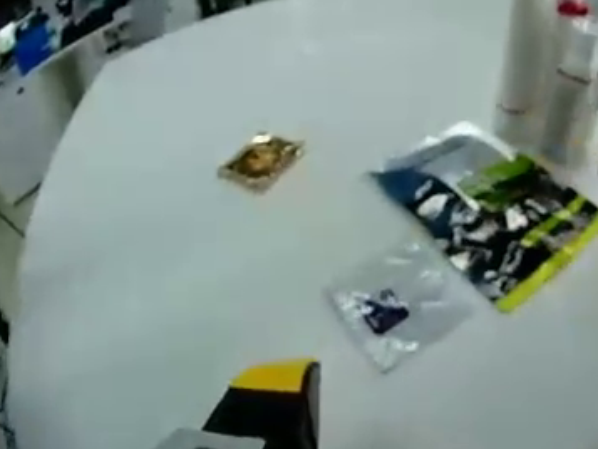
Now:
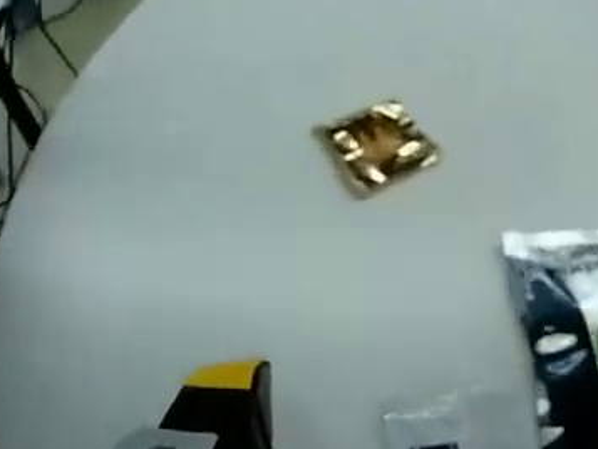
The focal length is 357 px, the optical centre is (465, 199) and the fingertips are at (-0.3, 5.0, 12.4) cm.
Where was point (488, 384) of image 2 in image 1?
[394, 246]
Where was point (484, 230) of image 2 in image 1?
[353, 170]
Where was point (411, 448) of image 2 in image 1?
[358, 307]
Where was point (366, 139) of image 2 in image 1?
[253, 161]
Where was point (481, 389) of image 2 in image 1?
[391, 250]
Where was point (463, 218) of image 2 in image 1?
[335, 172]
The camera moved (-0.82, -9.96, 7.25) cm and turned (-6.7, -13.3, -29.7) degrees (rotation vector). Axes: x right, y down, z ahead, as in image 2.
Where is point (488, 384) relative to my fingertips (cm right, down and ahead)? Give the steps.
Same point in image 1: (394, 246)
Lens distortion: too large to triangulate
Depth by eye: about 15.8 cm
Right of the camera: about 1.1 cm
Down from the camera: about 9.1 cm
From the fingertips = (right, down, depth) - fingertips = (1.1, 9.1, 15.8) - (-0.3, 5.0, 12.4) = (1.4, 4.1, 3.4) cm
Between the fingers? no
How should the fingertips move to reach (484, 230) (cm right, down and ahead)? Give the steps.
Same point in image 1: (353, 170)
Lens distortion: small
With the camera's turn undone = (353, 170) rotated by (6.7, 13.3, 29.7) degrees = (473, 100)
Disparity in y = 100 - 230 = -130 px
Pixels from centre = 100 - 199 = -99 px
Depth = (focal length * move down - pixels from centre * move ahead) / disparity = (357 * (-9.96) - (-99) * 7.25) / (-130) = (-3555.72 - (-717.75)) / (-130) = -2837.97 / (-130) = 21.8 cm
Right of the camera = (x - centre x) * depth / focal length = (484 - 465) * 21.8 / 357 = 1.2 cm
Down from the camera = (y - centre y) * depth / focal length = (230 - 199) * 21.8 / 357 = 1.9 cm
From the fingertips = (right, down, depth) - fingertips = (1.2, 1.9, 21.8) - (-0.3, 5.0, 12.4) = (1.5, -3.1, 9.4) cm
Between the fingers? no
